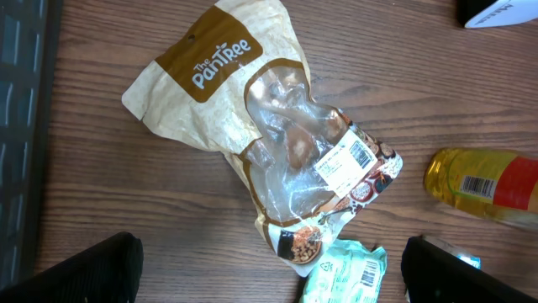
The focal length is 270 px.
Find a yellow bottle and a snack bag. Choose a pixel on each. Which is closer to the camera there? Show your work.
Yellow bottle: pixel (482, 180), depth ≈ 22.9 cm
Snack bag: pixel (219, 97), depth ≈ 20.0 cm
Compare the depths: 20.0 < 22.9
Closer: snack bag
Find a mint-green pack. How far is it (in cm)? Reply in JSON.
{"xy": [348, 272], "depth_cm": 25.9}
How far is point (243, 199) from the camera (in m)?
0.259
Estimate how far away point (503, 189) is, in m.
0.211
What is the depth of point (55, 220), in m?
0.232
